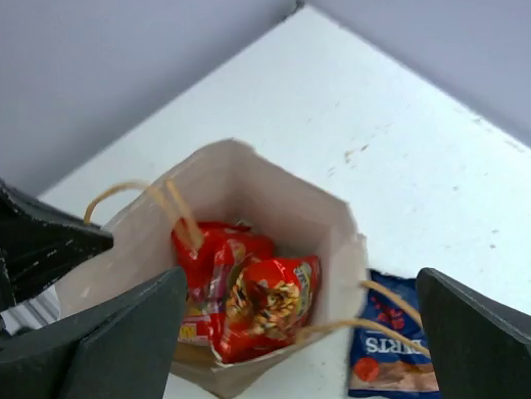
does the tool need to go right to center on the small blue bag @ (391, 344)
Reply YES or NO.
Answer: YES.
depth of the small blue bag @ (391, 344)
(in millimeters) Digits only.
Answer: 508
